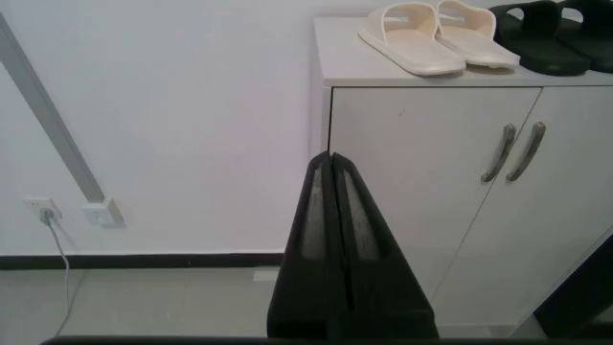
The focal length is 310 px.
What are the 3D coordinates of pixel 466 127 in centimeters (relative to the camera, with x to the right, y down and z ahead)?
(16.9, -5.1, 31.9)

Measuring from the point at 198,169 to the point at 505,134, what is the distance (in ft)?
1.716

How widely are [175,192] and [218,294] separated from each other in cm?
29.0

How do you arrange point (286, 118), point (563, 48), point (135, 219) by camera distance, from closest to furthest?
point (563, 48)
point (286, 118)
point (135, 219)

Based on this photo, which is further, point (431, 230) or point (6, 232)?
point (6, 232)

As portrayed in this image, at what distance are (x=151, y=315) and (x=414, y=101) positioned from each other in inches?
29.77

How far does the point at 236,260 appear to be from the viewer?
2.631ft

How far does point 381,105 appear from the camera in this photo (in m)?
0.296

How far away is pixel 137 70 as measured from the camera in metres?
0.500

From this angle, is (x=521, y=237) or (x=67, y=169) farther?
(x=67, y=169)

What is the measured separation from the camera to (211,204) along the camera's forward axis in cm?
68.7

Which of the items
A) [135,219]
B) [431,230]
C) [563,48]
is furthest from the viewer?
[135,219]

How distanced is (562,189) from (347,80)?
12.80 inches

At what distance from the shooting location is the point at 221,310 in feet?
2.445

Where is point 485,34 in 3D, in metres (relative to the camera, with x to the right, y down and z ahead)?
(0.203, -0.160, 0.343)

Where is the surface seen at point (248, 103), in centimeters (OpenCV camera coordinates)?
(-9.8, -12.7, 54.2)

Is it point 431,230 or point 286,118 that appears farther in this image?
point 286,118

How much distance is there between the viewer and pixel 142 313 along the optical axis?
73.2 centimetres

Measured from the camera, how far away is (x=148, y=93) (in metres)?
0.523

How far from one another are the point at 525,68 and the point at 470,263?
11.79 inches

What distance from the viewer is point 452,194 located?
1.247 ft

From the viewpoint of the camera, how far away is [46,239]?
2.426 ft

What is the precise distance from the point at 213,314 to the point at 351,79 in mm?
674
